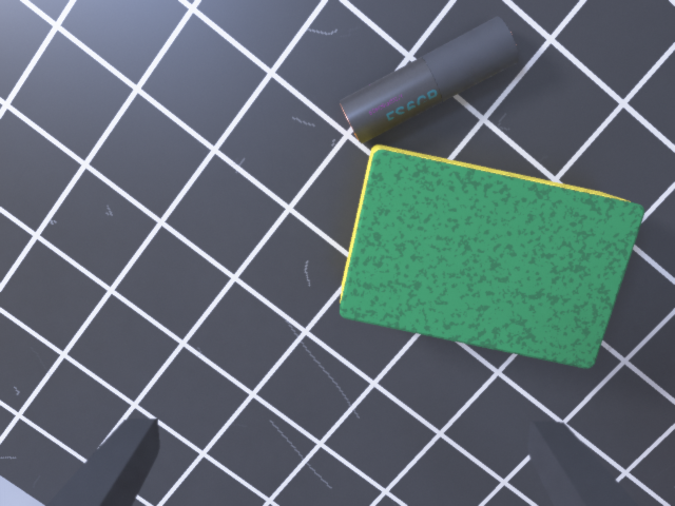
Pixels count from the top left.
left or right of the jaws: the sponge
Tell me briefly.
Should be right.
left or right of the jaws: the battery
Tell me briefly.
Should be right.
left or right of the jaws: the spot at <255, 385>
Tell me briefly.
Should be left.
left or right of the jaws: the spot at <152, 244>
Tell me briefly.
Should be left.
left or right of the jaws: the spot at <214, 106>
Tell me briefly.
Should be left.
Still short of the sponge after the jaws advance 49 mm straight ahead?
yes
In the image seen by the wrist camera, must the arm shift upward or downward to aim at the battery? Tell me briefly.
Up.
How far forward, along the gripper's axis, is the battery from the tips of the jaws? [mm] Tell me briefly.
Something like 124 mm.
